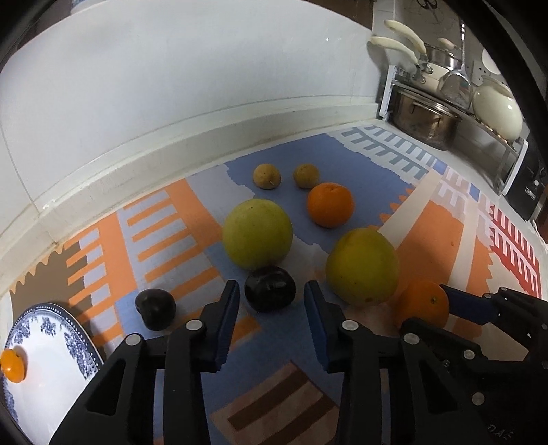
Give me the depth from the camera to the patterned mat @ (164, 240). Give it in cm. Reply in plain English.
It's 16.4 centimeters away.
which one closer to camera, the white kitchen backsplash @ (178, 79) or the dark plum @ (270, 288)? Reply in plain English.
The dark plum is nearer the lens.
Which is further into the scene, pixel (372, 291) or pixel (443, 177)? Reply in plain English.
Pixel (443, 177) is the more distant one.
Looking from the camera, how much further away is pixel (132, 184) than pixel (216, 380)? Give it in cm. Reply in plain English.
It's 10.3 centimeters farther away.
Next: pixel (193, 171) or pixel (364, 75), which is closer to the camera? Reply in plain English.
Pixel (193, 171) is in front.
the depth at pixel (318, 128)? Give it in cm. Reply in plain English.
That's 33.8 centimeters.
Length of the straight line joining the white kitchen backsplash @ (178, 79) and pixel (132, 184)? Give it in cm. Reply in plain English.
Just about 13.1 centimeters.
